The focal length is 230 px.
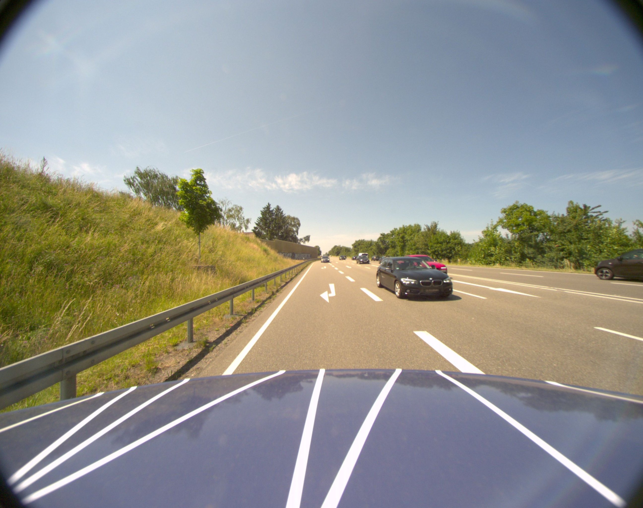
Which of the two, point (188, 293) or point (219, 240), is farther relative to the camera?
point (219, 240)

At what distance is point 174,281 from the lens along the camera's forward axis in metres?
8.97

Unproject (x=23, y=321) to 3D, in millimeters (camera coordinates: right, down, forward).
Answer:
(-6518, 1409, 4926)

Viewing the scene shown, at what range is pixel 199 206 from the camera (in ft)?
37.4

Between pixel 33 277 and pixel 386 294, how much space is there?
10644 mm

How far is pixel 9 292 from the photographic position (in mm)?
4992

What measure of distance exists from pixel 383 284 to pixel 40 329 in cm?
991

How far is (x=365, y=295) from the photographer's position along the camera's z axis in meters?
9.34

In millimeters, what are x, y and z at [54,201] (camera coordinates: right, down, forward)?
(-10160, -2096, 8569)

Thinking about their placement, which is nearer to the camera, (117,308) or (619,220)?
(117,308)

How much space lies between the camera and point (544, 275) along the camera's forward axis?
14.3m

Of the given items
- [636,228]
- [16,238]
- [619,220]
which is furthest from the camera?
[619,220]

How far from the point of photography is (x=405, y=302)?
774cm

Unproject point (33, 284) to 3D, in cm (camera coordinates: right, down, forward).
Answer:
(-722, 69, 564)

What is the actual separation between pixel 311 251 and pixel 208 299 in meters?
70.8

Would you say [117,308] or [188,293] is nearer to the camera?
[117,308]

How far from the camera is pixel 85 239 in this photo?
310 inches

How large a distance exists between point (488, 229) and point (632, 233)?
37.9ft

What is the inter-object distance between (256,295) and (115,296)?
183 inches

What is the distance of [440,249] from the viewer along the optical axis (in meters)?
37.8

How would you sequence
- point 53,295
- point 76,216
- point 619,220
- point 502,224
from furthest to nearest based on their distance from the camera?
point 502,224, point 619,220, point 76,216, point 53,295

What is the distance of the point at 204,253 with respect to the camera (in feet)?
43.6

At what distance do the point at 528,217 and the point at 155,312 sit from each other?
30.3m
